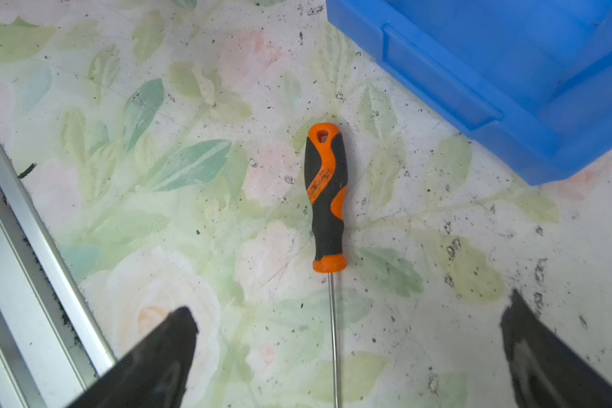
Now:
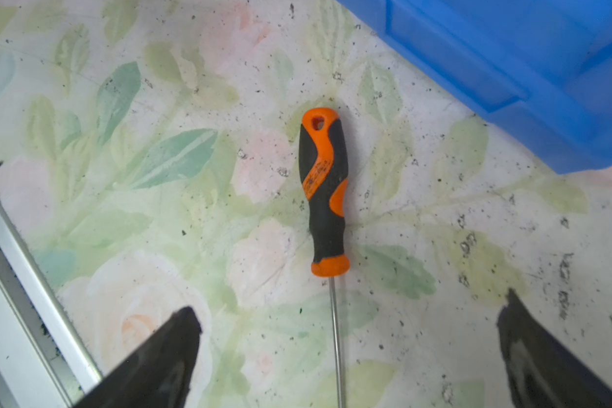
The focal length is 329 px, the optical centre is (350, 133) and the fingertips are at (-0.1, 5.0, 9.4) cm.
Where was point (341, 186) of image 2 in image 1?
[341, 192]
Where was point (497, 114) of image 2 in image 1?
[477, 132]
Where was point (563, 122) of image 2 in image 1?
[534, 140]
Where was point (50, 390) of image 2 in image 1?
[68, 375]
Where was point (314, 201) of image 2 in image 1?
[317, 205]
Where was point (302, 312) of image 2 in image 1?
[303, 307]
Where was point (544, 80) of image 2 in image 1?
[515, 104]
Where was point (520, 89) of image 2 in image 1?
[495, 111]
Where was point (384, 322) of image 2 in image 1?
[377, 317]
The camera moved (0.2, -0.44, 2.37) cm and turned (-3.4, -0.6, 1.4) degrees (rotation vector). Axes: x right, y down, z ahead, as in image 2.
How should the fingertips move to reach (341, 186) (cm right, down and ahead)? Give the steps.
Match in image 1: (341, 192)
Lens distortion: small
Corrected for the turn = (341, 192) rotated by (3.4, 0.6, -1.4) degrees = (346, 172)
Shift in y = 172 - 186 = -14 px
Pixels from centre = 172 - 133 = 39 px
Depth = (focal length * move down - pixels from centre * move ahead) / shift = (329 * (-0.44) - 39 * 2.37) / (-14) = (-144.76 - 92.43) / (-14) = -237.19 / (-14) = 16.9 cm
Right of the camera = (x - centre x) * depth / focal length = (341 - 350) * 16.9 / 329 = -0.5 cm
Down from the camera = (y - centre y) * depth / focal length = (186 - 133) * 16.9 / 329 = 2.7 cm
From the fingertips = (right, down, depth) - fingertips = (-0.5, 2.7, 16.9) - (-0.1, 5.0, 9.4) = (-0.4, -2.3, 7.5) cm
Between the fingers? no
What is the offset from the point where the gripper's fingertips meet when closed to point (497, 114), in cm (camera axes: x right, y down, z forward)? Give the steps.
Match in image 1: (477, 132)
Lens distortion: small
Corrected for the turn = (477, 132) rotated by (3.4, 0.6, -1.4) degrees = (481, 109)
Shift in x = 481 - 497 = -16 px
Pixels from centre = 481 - 350 = 131 px
Depth = (focal length * move right - pixels from centre * move ahead) / shift = (329 * 0.2 - 131 * 2.37) / (-16) = (65.8 - 310.47) / (-16) = -244.67 / (-16) = 15.3 cm
Right of the camera = (x - centre x) * depth / focal length = (497 - 350) * 15.3 / 329 = 6.8 cm
Down from the camera = (y - centre y) * depth / focal length = (114 - 133) * 15.3 / 329 = -0.9 cm
From the fingertips = (right, down, depth) - fingertips = (6.8, -0.9, 15.3) - (-0.1, 5.0, 9.4) = (6.9, -5.9, 5.9) cm
Between the fingers? no
